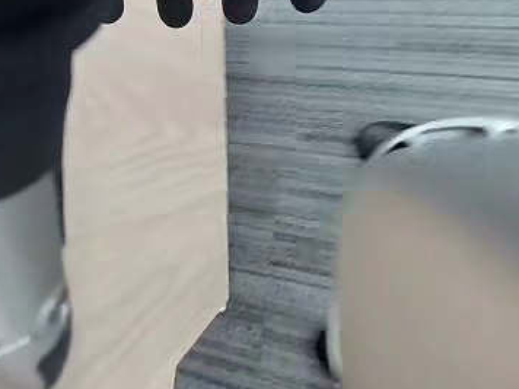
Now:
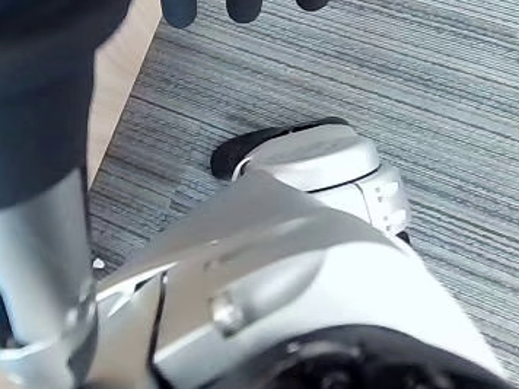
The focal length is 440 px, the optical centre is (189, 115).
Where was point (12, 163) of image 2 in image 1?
on the gripper
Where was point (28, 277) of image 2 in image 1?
on the gripper
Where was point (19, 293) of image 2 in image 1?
on the gripper
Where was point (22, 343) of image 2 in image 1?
on the gripper
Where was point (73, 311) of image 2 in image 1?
on the gripper
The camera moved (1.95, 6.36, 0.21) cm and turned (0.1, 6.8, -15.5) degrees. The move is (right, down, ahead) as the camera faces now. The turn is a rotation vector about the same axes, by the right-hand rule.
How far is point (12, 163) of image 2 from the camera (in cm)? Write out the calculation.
In image 1: it moves with the camera, so can't triangulate
Estimated depth ≈ 5.8 cm
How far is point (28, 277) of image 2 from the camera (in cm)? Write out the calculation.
In image 1: it moves with the camera, so can't triangulate
Estimated depth ≈ 6.7 cm
